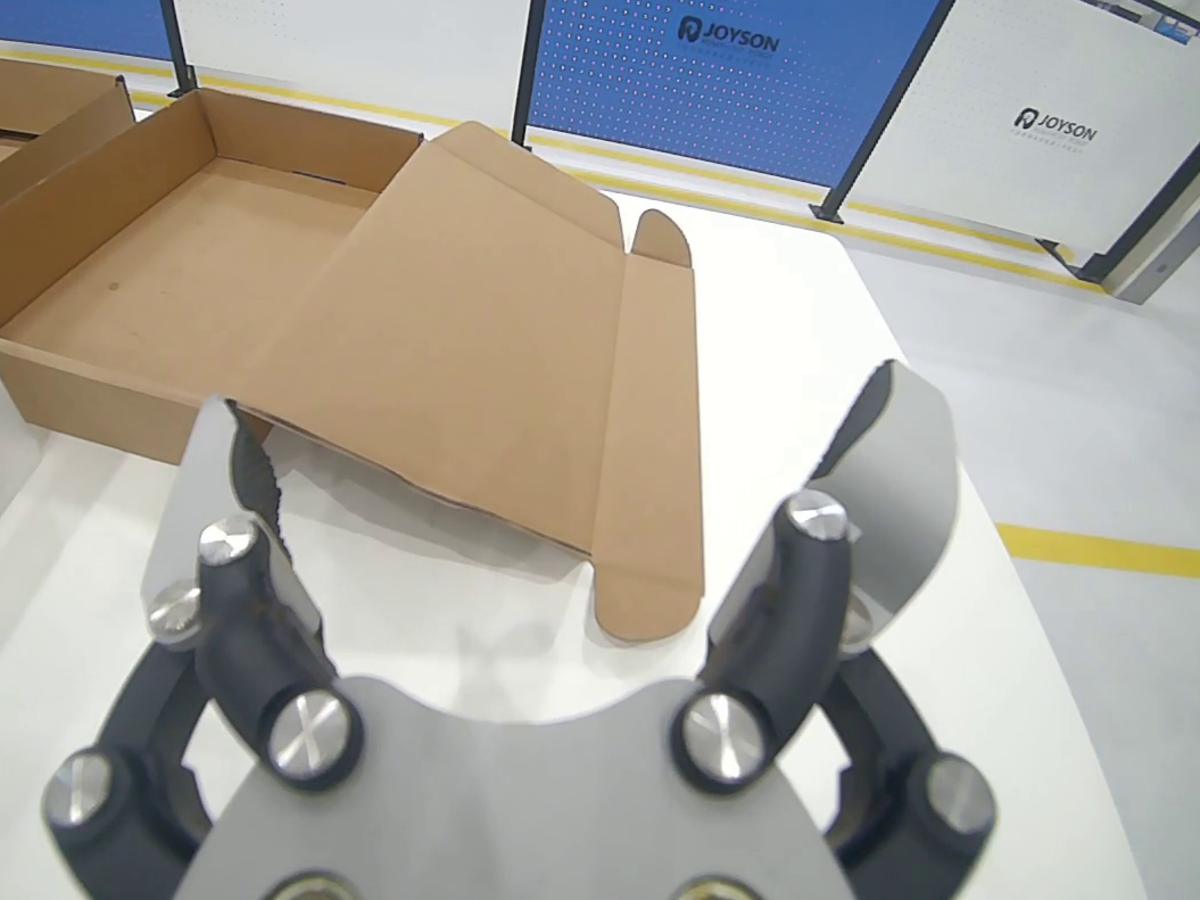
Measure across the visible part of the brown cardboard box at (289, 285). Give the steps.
Actual size ≈ 48.3 cm
Endpoints: (31, 190), (697, 435)
Size in the image = sqrt((697 - 31)^2 + (435 - 190)^2) = 710 px
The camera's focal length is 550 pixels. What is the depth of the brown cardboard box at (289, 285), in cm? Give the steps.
Distance from the camera = focal length * actual size / size in the image = 550 * 48.3 / 710 = 37.4 cm
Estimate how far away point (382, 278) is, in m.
0.343
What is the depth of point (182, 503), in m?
0.091
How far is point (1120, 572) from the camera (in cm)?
131.0
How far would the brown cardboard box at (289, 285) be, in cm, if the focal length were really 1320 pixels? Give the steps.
Distance from the camera = focal length * actual size / size in the image = 1320 * 48.3 / 710 = 89.8 cm
